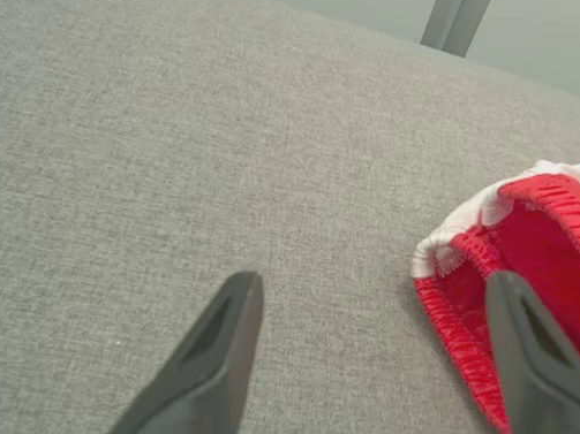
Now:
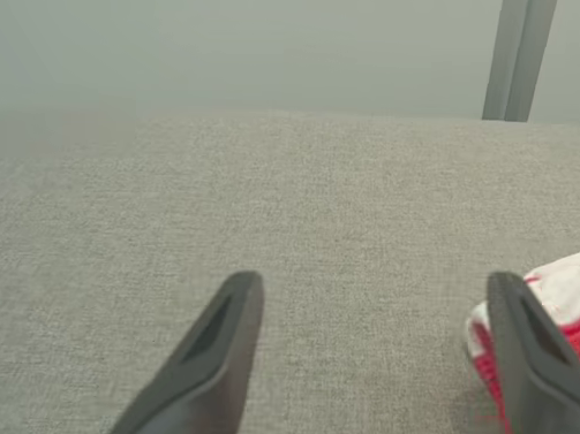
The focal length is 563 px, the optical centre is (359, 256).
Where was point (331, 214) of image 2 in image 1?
[237, 92]
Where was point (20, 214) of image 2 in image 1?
out of view
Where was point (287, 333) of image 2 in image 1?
[160, 203]
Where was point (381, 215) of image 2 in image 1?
[292, 105]
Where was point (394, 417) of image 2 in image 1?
[266, 311]
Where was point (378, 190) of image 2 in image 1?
[295, 80]
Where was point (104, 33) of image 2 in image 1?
out of view
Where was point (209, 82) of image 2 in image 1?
out of view
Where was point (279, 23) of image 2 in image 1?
out of view
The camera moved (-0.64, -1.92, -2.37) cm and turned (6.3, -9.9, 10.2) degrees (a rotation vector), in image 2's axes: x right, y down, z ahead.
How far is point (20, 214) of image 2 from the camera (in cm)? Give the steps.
Match in image 1: out of view, so can't triangulate
Estimated depth ≈ 30.6 cm
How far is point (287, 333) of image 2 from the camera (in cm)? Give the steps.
Match in image 1: (160, 203)
Lens distortion: small
Without the rotation = (160, 203) rotated by (-6.3, 9.9, -10.2) degrees = (263, 292)
Shift in y = 292 - 333 = -41 px
Pixels from centre = 292 - 256 = 36 px
Depth = (focal length · move down - pixels from centre · move ahead) / shift = (563 · (-1.92) - 36 · (-2.37)) / (-41) = (-1080.96 - (-85.32)) / (-41) = -995.64 / (-41) = 24.3 cm
